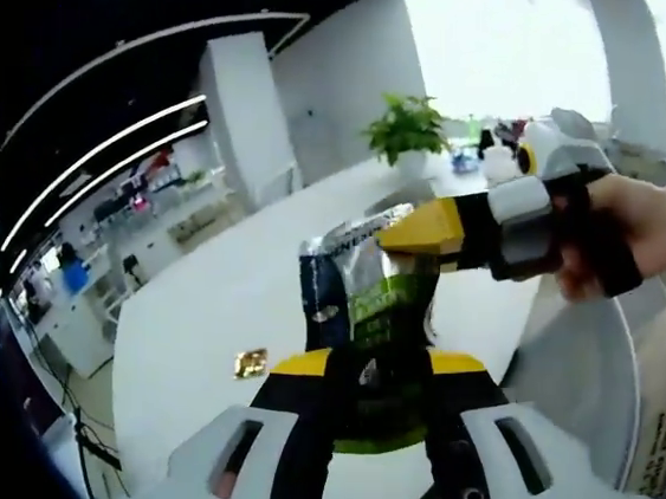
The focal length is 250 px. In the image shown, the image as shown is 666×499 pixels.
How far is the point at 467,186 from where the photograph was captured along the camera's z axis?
2.619ft

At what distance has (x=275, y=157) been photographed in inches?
111.33

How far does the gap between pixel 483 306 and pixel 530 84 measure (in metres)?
2.182

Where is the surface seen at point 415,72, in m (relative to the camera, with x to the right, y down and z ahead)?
(0.755, -1.766, 1.936)

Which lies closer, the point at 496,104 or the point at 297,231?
the point at 297,231

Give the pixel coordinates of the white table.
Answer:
[204,308]

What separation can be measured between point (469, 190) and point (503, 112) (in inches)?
64.90

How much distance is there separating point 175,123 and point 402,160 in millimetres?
5491

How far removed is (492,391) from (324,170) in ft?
12.075

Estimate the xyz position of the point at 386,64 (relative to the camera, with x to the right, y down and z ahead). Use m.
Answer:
(0.483, -1.950, 2.067)

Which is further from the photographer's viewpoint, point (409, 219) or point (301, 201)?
point (301, 201)

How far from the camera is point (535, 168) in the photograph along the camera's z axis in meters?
0.131

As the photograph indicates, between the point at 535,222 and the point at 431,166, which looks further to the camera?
the point at 431,166

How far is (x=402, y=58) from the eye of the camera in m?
1.917

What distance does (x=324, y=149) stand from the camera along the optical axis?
3309mm

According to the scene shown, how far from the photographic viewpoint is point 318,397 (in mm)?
74

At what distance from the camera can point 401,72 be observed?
202.6cm

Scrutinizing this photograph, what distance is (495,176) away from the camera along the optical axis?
2.135 feet
